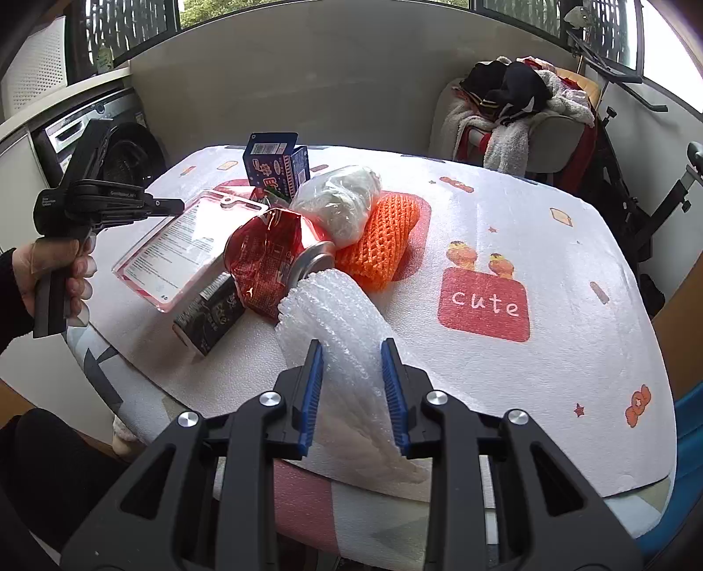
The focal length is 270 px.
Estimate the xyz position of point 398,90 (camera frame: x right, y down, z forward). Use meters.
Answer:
(0.204, -0.855, 0.950)

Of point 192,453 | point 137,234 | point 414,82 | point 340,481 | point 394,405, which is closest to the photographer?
point 192,453

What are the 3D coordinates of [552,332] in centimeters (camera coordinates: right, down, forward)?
(19.3, 4.6, 20.6)

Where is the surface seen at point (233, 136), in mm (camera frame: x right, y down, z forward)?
(-537, -671, 1008)

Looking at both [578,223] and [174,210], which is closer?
[174,210]

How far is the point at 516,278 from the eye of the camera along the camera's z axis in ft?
0.835

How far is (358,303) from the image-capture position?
0.420ft

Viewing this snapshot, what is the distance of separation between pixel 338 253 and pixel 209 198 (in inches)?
7.10

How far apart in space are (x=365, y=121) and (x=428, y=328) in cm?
113.8

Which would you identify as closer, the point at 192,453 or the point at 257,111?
the point at 192,453

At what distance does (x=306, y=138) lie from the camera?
42.80 inches

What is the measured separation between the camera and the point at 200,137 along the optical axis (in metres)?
0.961

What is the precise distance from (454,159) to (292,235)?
1003 mm

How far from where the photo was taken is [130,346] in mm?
218

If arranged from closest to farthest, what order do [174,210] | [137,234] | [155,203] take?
1. [155,203]
2. [174,210]
3. [137,234]

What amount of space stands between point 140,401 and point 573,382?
40.0 cm

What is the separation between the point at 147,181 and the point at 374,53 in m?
1.103

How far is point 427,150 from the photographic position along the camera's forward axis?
3.894 ft

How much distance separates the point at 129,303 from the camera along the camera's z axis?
0.259 meters

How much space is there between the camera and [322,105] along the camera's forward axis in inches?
38.54

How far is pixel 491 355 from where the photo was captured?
20.0 cm

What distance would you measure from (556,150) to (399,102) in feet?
2.296

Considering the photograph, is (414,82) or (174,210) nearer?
(174,210)
